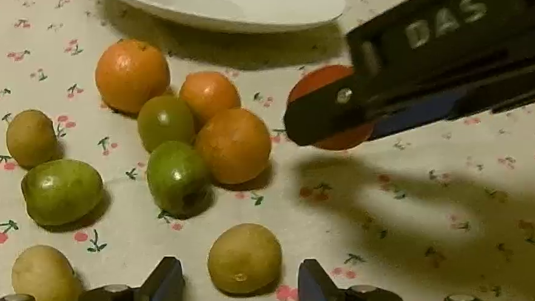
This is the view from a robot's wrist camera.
Q1. Before the grasp: does the brownish-yellow round fruit near (245,253) fit within a 10mm grip aperture?
a) Yes b) No
A1. b

Q2. Now find how far the brownish-yellow round fruit near (245,253) is from the yellow-green fruit near (33,144).
a) 111mm b) 64mm
A2. a

Q3. What's the z-distance of the yellow-green fruit near (33,144) from the camera?
a) 99mm b) 193mm c) 51mm d) 374mm
A3. b

